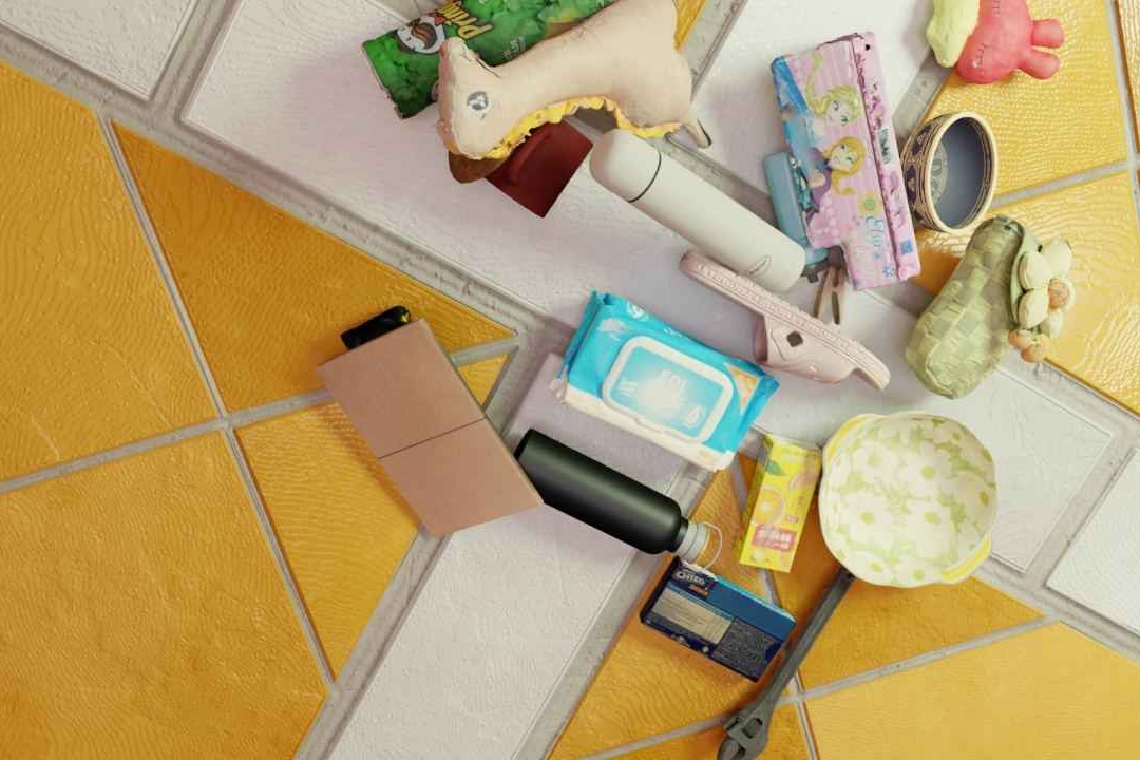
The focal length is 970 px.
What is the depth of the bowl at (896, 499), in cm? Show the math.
Opposite edges: (817, 499), (998, 499)
Real span parallel to the image plane ≈ 18.7 cm
Span in the image = 998 - 817 = 181 px
Distance from the camera = focal length × real span / span in the image = 970 × 18.7 / 181 = 100.2 cm
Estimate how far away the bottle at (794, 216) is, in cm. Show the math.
Opposite edges: (773, 154), (817, 280)
Real span parallel to the image plane ≈ 13.0 cm
Span in the image = √((817 - 773)² + (280 - 154)²) = 133 px
Distance from the camera = focal length × real span / span in the image = 970 × 13.0 / 133 = 94.8 cm
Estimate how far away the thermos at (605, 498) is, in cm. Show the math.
Opposite edges: (514, 453), (717, 556)
Real span parallel to the image plane ≈ 23.0 cm
Span in the image = √((717 - 514)² + (556 - 453)²) = 228 px
Distance from the camera = focal length × real span / span in the image = 970 × 23.0 / 228 = 97.9 cm
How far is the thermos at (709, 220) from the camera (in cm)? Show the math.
Opposite edges: (594, 143), (799, 277)
Real span parallel to the image plane ≈ 21.8 cm
Span in the image = √((799 - 594)² + (277 - 143)²) = 245 px
Distance from the camera = focal length × real span / span in the image = 970 × 21.8 / 245 = 86.3 cm
